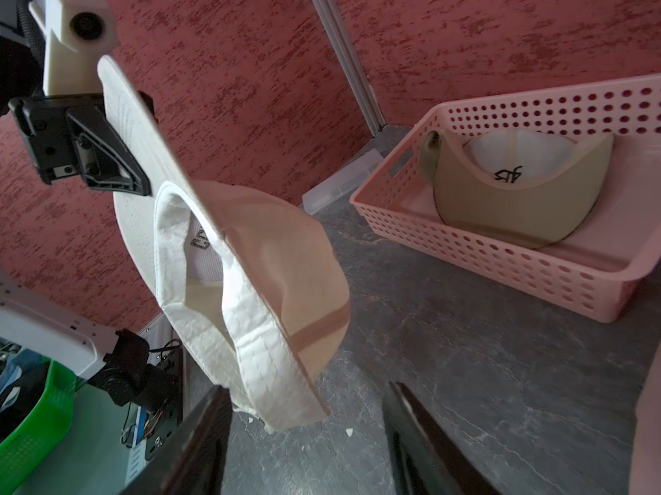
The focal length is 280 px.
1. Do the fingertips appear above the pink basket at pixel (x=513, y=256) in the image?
no
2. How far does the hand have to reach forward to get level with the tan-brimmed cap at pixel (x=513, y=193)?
about 28.9 centimetres
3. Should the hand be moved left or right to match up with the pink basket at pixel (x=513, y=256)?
right
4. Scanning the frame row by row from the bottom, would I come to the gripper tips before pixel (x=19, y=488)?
no
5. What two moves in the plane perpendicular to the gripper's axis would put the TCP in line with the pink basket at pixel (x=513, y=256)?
right by 20.8 centimetres and down by 4.8 centimetres
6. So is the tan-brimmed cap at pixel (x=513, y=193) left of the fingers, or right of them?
right
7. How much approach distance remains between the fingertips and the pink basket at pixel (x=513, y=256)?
about 18.2 centimetres
